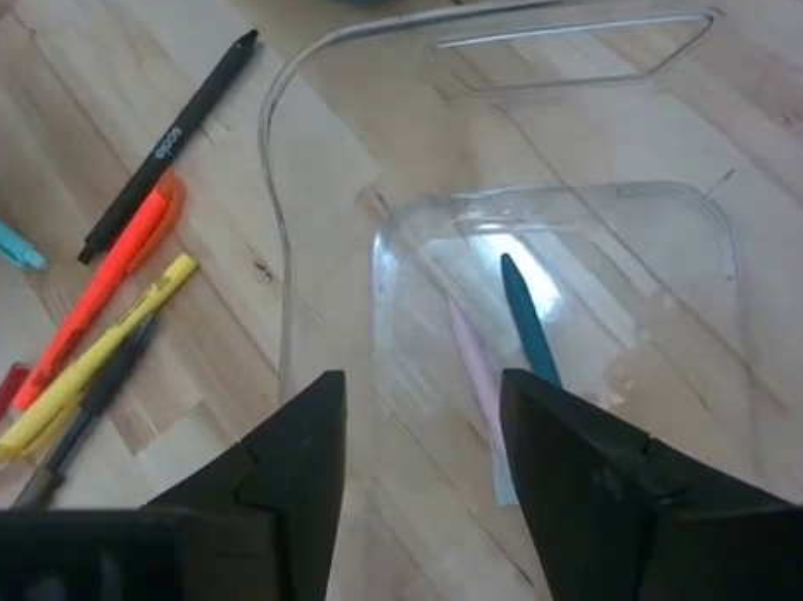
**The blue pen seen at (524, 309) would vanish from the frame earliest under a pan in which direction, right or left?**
left

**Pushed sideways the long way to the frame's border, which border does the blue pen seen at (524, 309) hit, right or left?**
left

